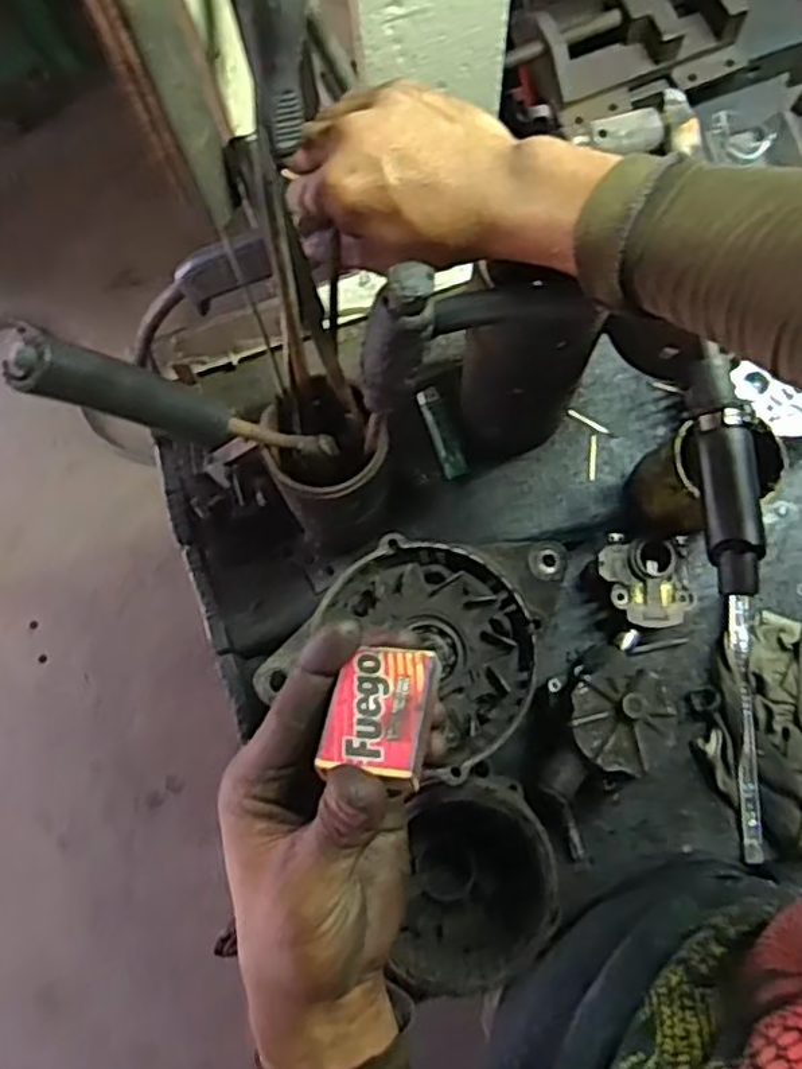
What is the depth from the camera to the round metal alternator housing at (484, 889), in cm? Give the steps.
Edge pixels: (474, 776), (474, 996)
Actual size parallel to the image plane ≈ 14.9 cm
Size in the image = 996 - 776 = 220 px
Focal length ≈ 800 px
Distance = focal length * actual size / size in the image = 800 * 14.9 / 220 = 54.2 cm
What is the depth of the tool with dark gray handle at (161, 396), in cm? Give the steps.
Edge pixels: (8, 347), (335, 455)
Actual size parallel to the image plane ≈ 18.4 cm
Size in the image = sqrt((335 - 8)^2 + (455 - 347)^2) = 344 px
Distance = focal length * actual size / size in the image = 800 * 18.4 / 344 = 42.8 cm
